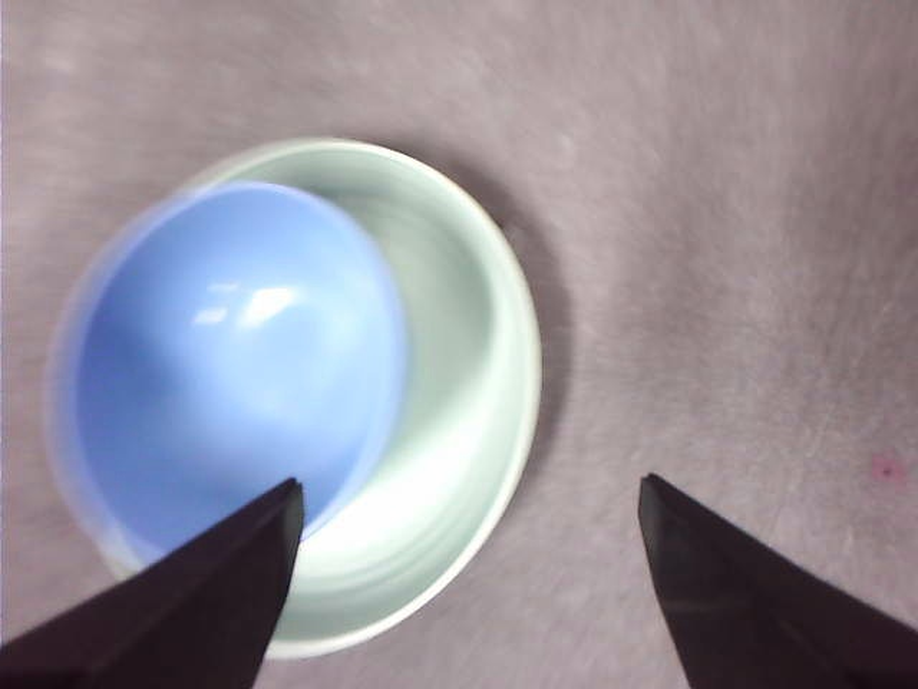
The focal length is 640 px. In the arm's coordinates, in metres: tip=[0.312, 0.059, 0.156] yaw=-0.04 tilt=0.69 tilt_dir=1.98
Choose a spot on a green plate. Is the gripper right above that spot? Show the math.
Green plate: pixel (438, 494)
Where the gripper would land: (585, 501)
Error right in the image ≈ -0.056 m
Error up in the image ≈ 0.002 m
Image right, in the arm's axes = (cos(yaw), sin(yaw)) = (cos(-0.04), sin(-0.04)) = (0.999, -0.040)
Image up, in the arm's axes = (-sin(yaw), cos(yaw)) = (0.040, 0.999)
Move = error right × image right + error up × image up = -0.056 × (0.999, -0.040) + 0.002 × (0.040, 0.999) = (-0.056, 0.004) m
Target = tip + move = (0.312, 0.059) + (-0.056, 0.004) = (0.256, 0.063) m
Length of the move = √((-0.056)² + 0.004²) = 0.056 m
Lined up (within 0.02 m)? 0.056 ≥ 0.02, so no
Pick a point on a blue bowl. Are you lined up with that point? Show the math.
Blue bowl: pixel (234, 355)
Where the gripper would land: (585, 501)
Error right in the image ≈ -0.153 m
Error up in the image ≈ 0.062 m
Image right, in the arm's axes = (cos(yaw), sin(yaw)) = (cos(-0.04), sin(-0.04)) = (0.999, -0.040)
Image up, in the arm's axes = (-sin(yaw), cos(yaw)) = (0.040, 0.999)
Move = error right × image right + error up × image up = -0.153 × (0.999, -0.040) + 0.062 × (0.040, 0.999) = (-0.150, 0.068) m
Target = tip + move = (0.312, 0.059) + (-0.150, 0.068) = (0.162, 0.127) m
Length of the move = √((-0.150)² + 0.068²) = 0.165 m
Lined up (within 0.02 m)? 0.165 ≥ 0.02, so no
